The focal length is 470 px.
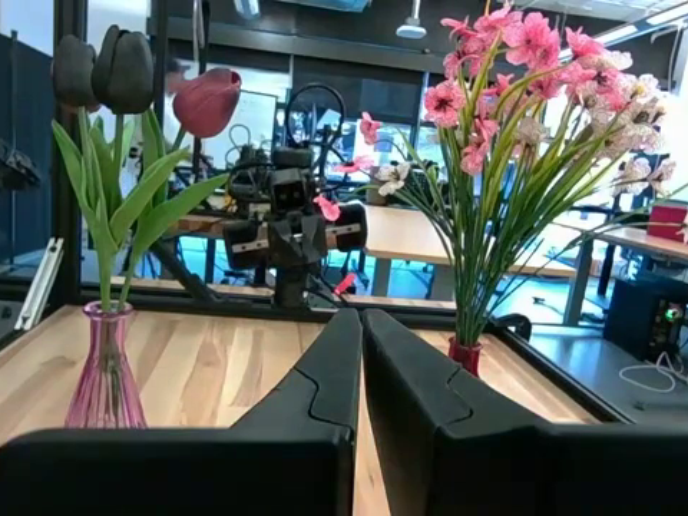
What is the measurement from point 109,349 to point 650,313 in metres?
3.694

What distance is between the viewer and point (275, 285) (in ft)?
2.591

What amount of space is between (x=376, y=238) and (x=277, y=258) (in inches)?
46.91

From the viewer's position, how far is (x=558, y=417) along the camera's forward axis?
22.31 inches

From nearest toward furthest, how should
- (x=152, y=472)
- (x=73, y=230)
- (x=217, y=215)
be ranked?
(x=152, y=472) → (x=73, y=230) → (x=217, y=215)

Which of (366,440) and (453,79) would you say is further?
(366,440)

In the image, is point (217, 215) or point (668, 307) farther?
point (668, 307)

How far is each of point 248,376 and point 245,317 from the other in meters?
0.219

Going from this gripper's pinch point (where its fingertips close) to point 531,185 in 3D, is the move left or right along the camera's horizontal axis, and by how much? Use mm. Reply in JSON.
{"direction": "right", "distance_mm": 143}

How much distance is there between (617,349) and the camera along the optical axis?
133.15 inches

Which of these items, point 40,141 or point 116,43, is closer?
point 116,43

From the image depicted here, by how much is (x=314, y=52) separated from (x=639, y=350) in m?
3.903

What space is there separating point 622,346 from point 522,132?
3.637m

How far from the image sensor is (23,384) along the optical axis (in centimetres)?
48.0

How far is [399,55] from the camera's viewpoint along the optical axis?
4.801 meters

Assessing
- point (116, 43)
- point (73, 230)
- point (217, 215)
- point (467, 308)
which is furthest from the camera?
point (217, 215)

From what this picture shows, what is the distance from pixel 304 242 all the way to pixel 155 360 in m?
0.241

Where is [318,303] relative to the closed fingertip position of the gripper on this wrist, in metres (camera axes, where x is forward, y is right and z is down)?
(0.704, -0.051, 0.061)

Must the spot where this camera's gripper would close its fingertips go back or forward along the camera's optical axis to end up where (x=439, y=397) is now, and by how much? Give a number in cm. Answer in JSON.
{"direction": "back", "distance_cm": 4.3}

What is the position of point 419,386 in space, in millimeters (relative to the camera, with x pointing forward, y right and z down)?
(70, 11, 19)

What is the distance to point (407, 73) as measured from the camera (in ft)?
16.071

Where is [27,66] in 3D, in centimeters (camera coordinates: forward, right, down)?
(328.8, -232.7, -140.8)

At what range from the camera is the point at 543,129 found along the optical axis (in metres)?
0.360

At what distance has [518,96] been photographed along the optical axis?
1.186ft

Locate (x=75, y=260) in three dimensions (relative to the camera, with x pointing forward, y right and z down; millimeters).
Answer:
(712, -423, 3)

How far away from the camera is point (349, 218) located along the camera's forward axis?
2.067ft

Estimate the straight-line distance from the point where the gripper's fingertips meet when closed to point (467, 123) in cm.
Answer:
29.3
